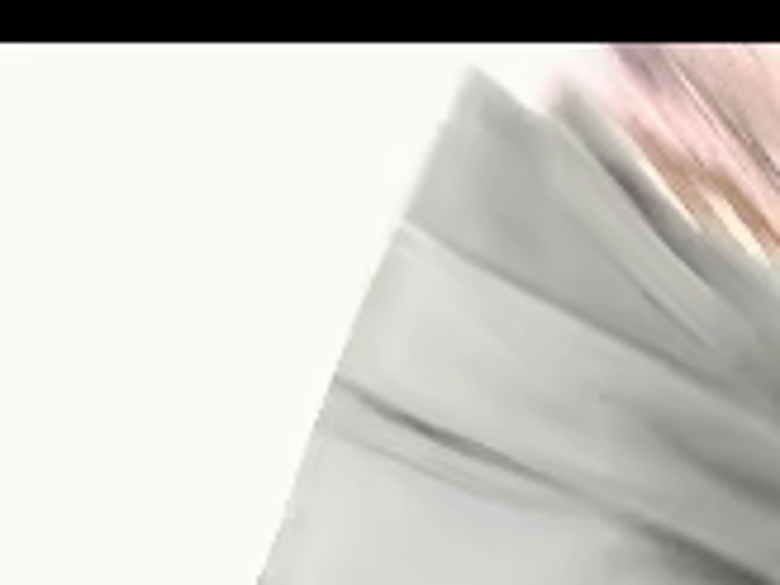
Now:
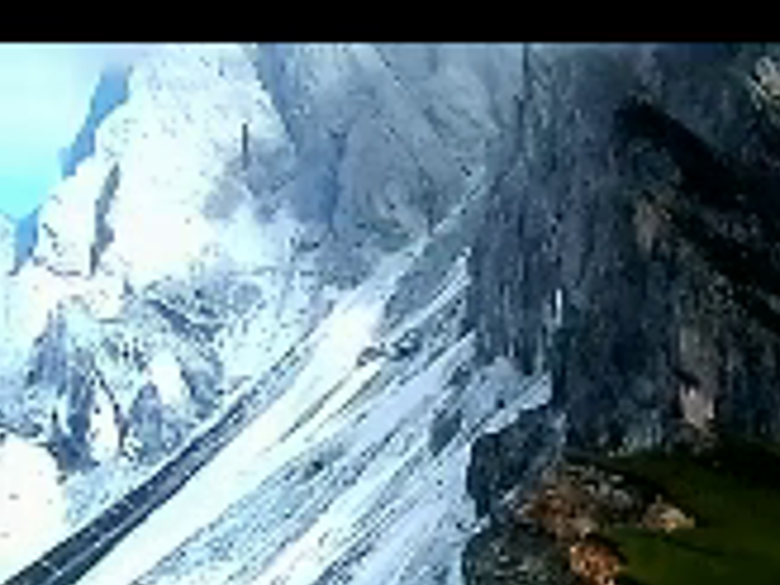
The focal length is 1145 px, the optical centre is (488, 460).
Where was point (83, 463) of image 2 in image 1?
out of view
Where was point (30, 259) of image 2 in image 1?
out of view
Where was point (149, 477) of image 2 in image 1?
out of view
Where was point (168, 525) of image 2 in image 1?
out of view
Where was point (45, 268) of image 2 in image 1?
out of view
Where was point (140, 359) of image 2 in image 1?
out of view
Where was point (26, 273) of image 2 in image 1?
out of view
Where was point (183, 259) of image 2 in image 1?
out of view
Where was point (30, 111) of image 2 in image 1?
out of view
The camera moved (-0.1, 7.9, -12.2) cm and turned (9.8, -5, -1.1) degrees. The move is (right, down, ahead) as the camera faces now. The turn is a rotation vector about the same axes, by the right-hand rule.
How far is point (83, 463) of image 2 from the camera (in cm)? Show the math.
Same point in image 1: out of view, so can't triangulate
Depth by eye ≈ 47.9 cm
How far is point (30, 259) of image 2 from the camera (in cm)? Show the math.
Same point in image 1: out of view, so can't triangulate
Depth by eye ≈ 48.9 cm
